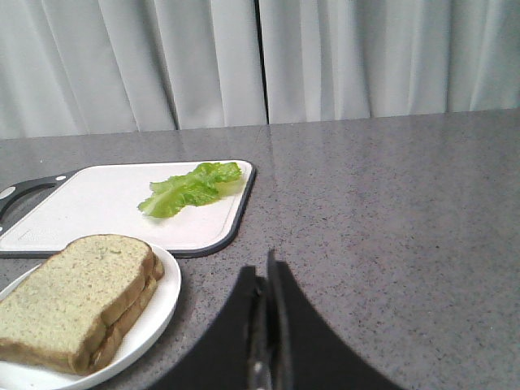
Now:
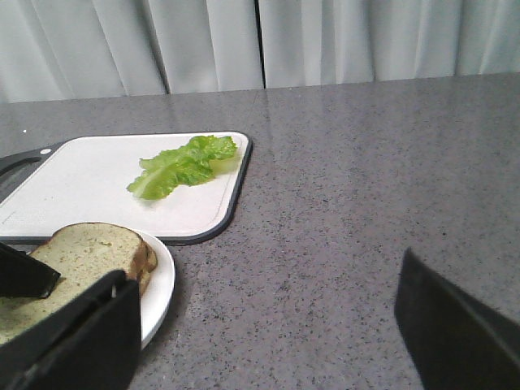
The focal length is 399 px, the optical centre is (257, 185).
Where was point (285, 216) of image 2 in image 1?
[286, 232]
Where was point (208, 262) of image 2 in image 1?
[213, 273]
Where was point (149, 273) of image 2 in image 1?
[156, 281]
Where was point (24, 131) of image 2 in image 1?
[41, 161]
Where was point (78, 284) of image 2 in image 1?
[90, 286]
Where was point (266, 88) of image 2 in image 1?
[270, 123]
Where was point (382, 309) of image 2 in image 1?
[378, 313]
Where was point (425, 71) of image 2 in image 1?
[418, 108]
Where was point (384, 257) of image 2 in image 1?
[381, 267]
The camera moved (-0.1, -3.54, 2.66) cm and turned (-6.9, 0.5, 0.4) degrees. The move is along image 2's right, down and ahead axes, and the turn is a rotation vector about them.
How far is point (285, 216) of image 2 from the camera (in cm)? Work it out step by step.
Match in image 1: (286, 232)
Lens distortion: small
With the camera's turn undone = (286, 232) rotated by (6.9, -0.5, -0.4) degrees = (282, 184)
Parallax in y = 184 - 216 = -32 px
Pixels from centre = 184 - 185 = -1 px
Depth = (focal length × move down - pixels from centre × move ahead) / parallax = (399 × (-3.54) - (-1) × 2.66) / (-32) = (-1412.46 - (-2.66)) / (-32) = -1409.8 / (-32) = 44.1 cm
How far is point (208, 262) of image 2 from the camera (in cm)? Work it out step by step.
Match in image 1: (213, 273)
Lens distortion: small
With the camera's turn undone = (213, 273) rotated by (6.9, -0.5, -0.4) degrees = (211, 224)
Parallax in y = 224 - 262 = -38 px
Pixels from centre = 224 - 185 = 39 px
Depth = (focal length × move down - pixels from centre × move ahead) / parallax = (399 × (-3.54) - 39 × 2.66) / (-38) = (-1412.46 - 103.74) / (-38) = -1516.2 / (-38) = 39.9 cm
